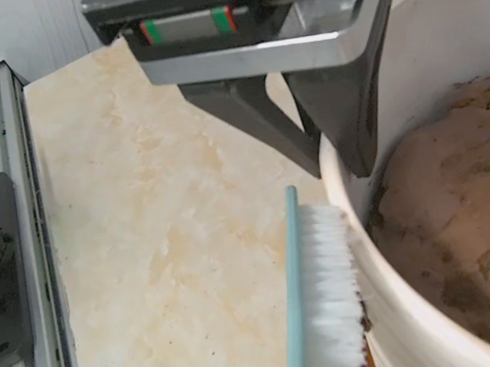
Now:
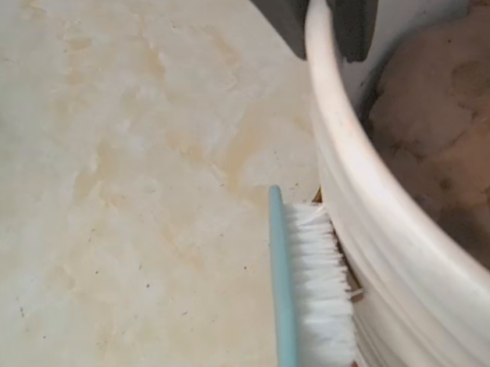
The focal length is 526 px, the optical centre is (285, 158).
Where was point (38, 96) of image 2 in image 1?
[119, 192]
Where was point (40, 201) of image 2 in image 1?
[122, 282]
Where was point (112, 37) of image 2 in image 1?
[177, 137]
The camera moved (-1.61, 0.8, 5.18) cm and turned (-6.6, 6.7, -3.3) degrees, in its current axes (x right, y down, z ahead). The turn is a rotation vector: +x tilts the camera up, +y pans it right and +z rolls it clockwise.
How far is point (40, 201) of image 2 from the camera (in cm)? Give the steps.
In image 1: (122, 282)
Lens distortion: small, but non-square pixels can throw off triangulation
Depth ≈ 33.3 cm
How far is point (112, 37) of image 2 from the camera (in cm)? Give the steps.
In image 1: (177, 137)
Lens distortion: small, but non-square pixels can throw off triangulation
Depth ≈ 41.1 cm
